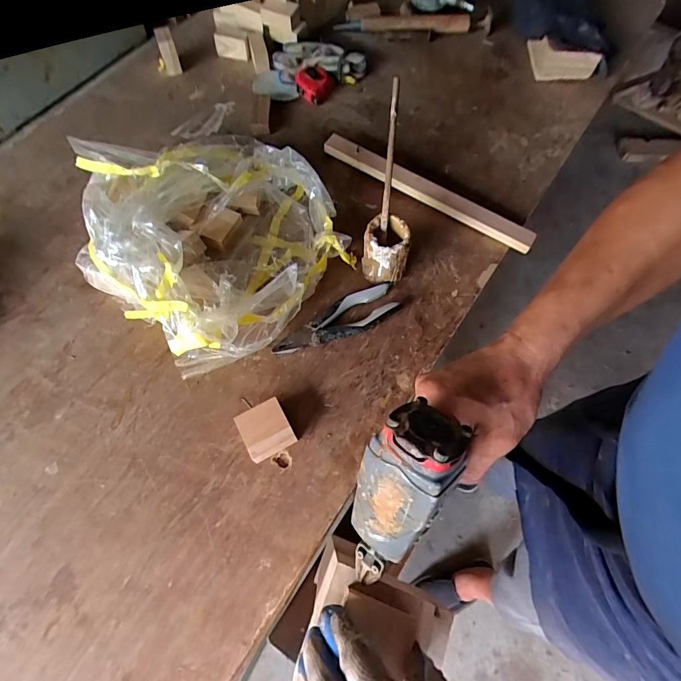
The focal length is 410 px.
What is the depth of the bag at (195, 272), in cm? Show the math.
Edge pixels: (75, 259), (357, 259)
True size parallel to the image plane ≈ 41.5 cm
Apparent size = 357 - 75 = 282 px
Depth = focal length * true size / apparent size = 410 * 41.5 / 282 = 60.3 cm
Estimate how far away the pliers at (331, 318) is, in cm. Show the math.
Edge pixels: (272, 352), (391, 285)
True size parallel to the image plane ≈ 19.9 cm
Apparent size = sqrt((391 - 272)^2 + (352 - 285)^2) = 137 px
Depth = focal length * true size / apparent size = 410 * 19.9 / 137 = 59.6 cm
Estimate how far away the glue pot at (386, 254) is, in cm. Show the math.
Edge pixels: (390, 215), (384, 283)
True size parallel to the image plane ≈ 10.0 cm
Apparent size = sqrt((390 - 384)^2 + (283 - 215)^2) = 68 px
Depth = focal length * true size / apparent size = 410 * 10.0 / 68 = 60.3 cm
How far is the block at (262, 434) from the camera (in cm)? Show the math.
Edge pixels: (253, 407), (276, 454)
True size parallel to the image plane ≈ 6.8 cm
Apparent size = sqrt((276 - 253)^2 + (454 - 407)^2) = 52 px
Depth = focal length * true size / apparent size = 410 * 6.8 / 52 = 53.6 cm
